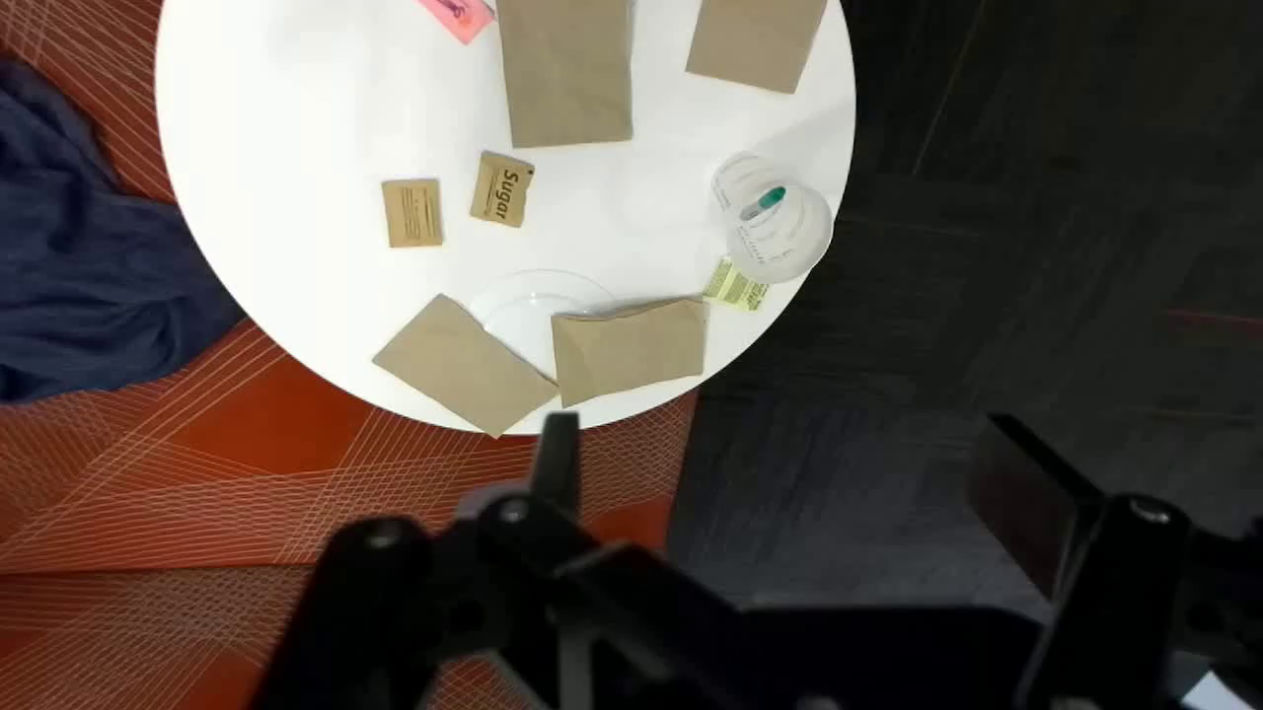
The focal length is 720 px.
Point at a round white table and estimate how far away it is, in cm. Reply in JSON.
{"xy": [315, 148], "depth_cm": 61.0}
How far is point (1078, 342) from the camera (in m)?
1.890
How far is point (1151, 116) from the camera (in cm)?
156.0
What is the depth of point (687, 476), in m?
1.965
